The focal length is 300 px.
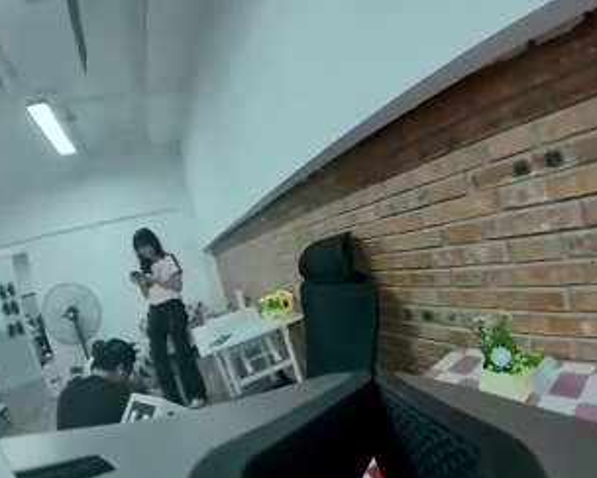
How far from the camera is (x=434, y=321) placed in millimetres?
799

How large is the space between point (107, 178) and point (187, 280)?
1799 mm

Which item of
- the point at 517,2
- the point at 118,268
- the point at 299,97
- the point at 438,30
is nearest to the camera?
the point at 517,2

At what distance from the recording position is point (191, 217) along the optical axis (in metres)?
4.224

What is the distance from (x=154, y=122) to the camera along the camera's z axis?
3.651 m

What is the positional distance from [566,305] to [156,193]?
4.541 m

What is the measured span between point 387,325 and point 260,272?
148.0 centimetres

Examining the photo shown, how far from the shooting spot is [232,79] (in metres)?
1.602

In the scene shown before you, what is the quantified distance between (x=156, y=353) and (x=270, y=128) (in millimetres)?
2193

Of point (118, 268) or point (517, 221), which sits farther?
point (118, 268)

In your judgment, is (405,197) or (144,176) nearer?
(405,197)

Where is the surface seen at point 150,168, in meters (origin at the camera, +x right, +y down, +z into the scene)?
(-2.121, -0.967, 4.137)

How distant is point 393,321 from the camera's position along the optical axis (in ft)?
3.205

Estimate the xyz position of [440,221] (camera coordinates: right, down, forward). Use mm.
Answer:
(364, -45, 704)

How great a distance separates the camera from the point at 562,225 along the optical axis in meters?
0.420

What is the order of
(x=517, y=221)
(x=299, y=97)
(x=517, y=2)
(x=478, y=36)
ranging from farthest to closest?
(x=299, y=97), (x=517, y=221), (x=478, y=36), (x=517, y=2)

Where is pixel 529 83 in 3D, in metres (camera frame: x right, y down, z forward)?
(0.428, -0.306, 0.414)

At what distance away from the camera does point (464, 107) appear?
56.0 cm

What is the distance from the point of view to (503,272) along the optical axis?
0.561 meters

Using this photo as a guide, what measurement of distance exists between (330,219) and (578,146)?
92.3cm

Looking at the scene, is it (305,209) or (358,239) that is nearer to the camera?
(358,239)

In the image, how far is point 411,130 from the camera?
72.3 centimetres

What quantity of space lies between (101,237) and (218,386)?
2.559 meters
